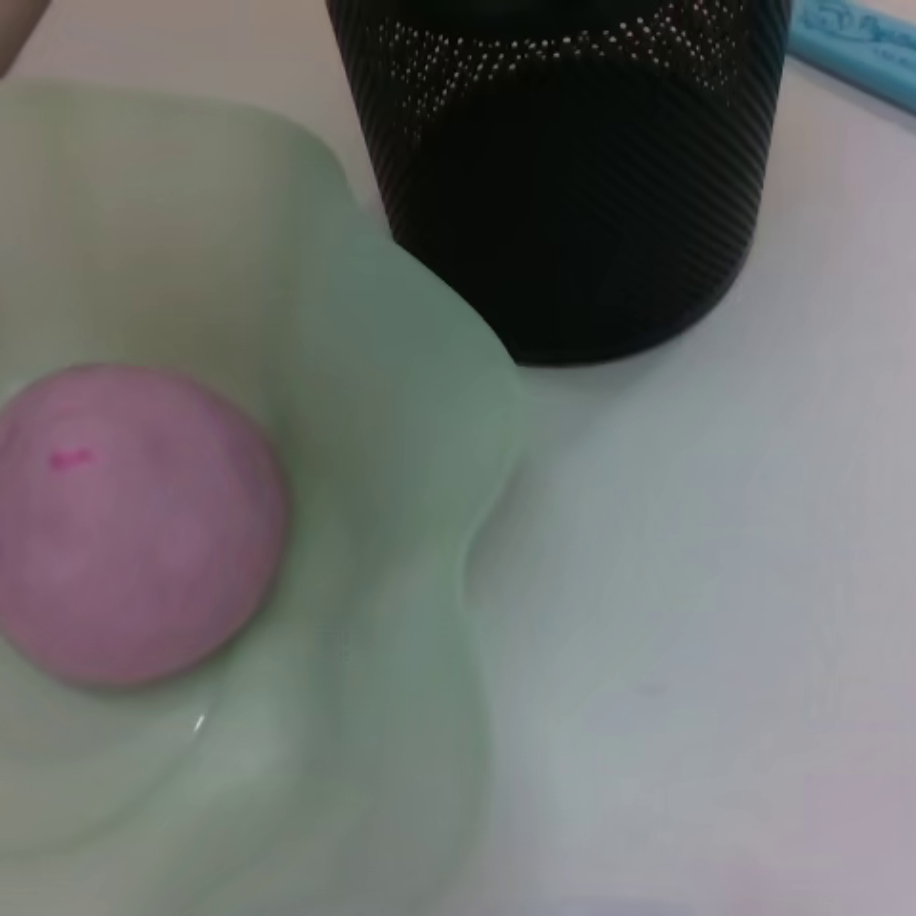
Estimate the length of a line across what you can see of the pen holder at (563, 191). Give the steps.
Real span ≈ 7.7 cm
Edges: (378, 183), (762, 183)
Span in pixels = 762 - 378 = 384 px
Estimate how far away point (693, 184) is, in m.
0.215
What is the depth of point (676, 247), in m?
0.227
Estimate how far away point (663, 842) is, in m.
0.209
